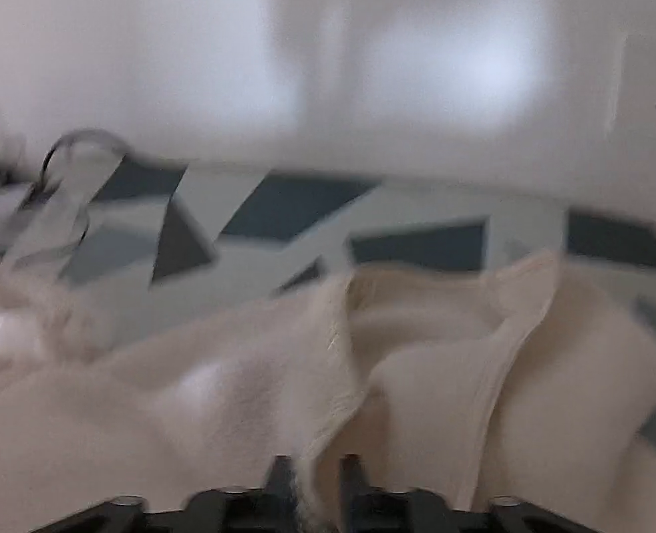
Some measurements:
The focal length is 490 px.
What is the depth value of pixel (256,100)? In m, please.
About 0.447 m from the camera.

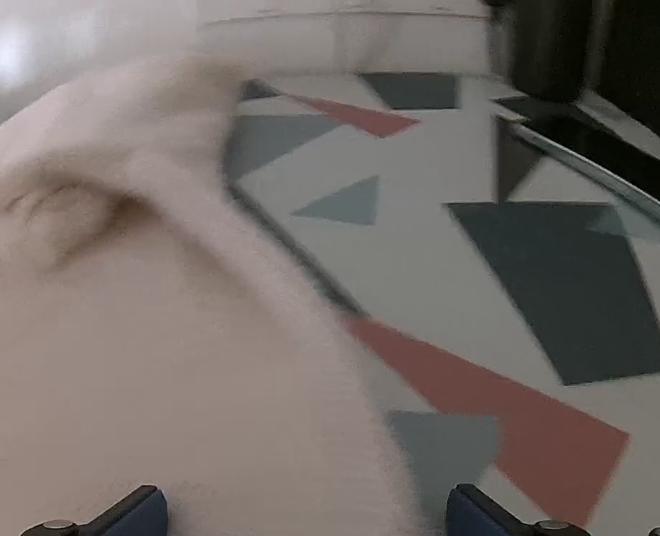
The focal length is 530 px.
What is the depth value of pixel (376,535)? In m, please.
About 0.136 m from the camera.

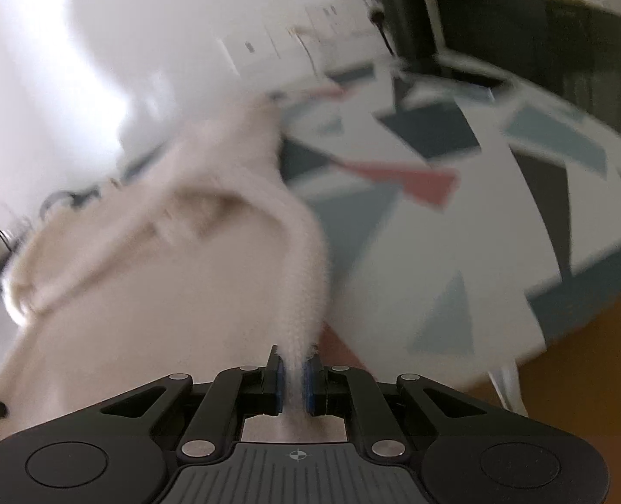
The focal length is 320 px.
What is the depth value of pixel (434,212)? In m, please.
About 0.242 m from the camera.

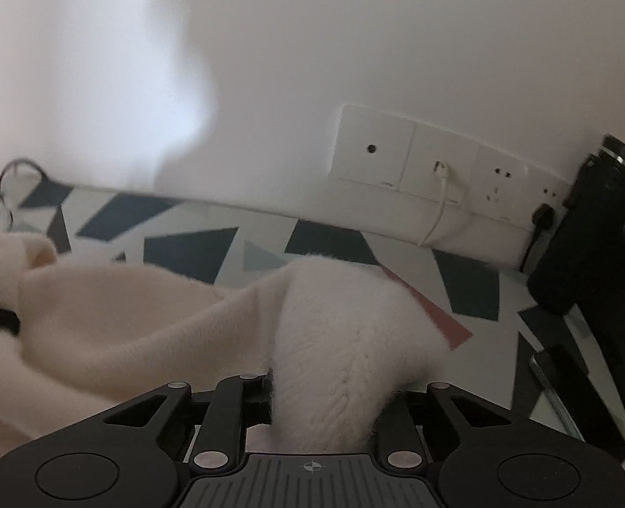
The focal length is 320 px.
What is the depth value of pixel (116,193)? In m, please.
About 0.408 m from the camera.

